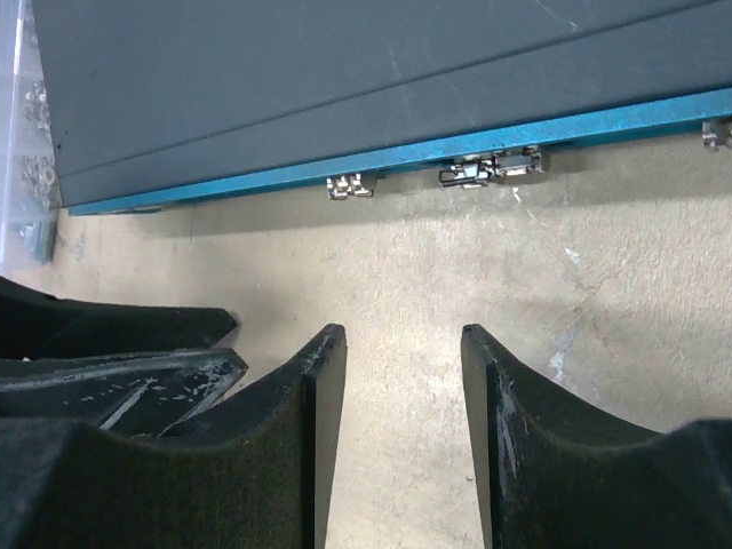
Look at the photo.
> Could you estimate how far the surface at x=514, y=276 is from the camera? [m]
It's 0.166 m away.
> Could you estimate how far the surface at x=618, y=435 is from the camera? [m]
It's 0.067 m away.
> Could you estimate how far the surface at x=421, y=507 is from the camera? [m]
It's 0.205 m away.
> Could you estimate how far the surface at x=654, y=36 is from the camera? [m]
It's 0.095 m away.
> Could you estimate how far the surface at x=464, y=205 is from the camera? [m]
It's 0.175 m away.
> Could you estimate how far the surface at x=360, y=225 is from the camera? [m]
It's 0.206 m away.
